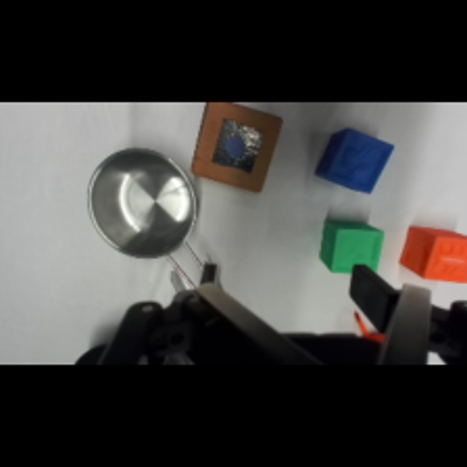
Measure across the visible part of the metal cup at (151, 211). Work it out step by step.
True span ~ 12.9 cm
Opposite edges: (131, 254), (174, 166)
Span in pixels = sqrt((174 - 131)**2 + (254 - 166)**2) = 98 px
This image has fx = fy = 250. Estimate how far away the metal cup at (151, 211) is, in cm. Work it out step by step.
Distance = focal length * true span / span in pixels = 250 * 12.9 / 98 = 32.9 cm
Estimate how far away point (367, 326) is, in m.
0.388
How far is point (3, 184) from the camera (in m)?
0.363
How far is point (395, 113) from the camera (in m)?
0.317
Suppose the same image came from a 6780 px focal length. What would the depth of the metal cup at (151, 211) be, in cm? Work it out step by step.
Distance = focal length * true span / span in pixels = 6780 * 12.9 / 98 = 892.5 cm
